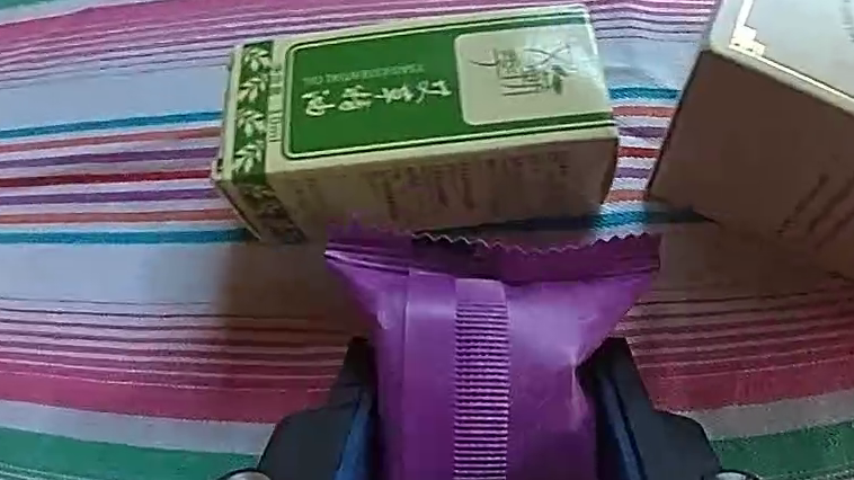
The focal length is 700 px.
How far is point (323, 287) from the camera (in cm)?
13.6
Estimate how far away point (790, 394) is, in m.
0.122
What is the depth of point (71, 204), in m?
0.146
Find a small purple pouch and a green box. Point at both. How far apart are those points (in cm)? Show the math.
Small purple pouch: at (485, 335), depth ≈ 9.9 cm
Green box: at (465, 116), depth ≈ 11.9 cm
Difference in the image plane ≈ 3.3 cm
Depth difference = 11.9 - 9.9 = 2.0 cm
Total distance = sqrt(difference in the image plane^2 + depth difference^2) = sqrt(3.3^2 + 2.0^2) = 3.9 cm
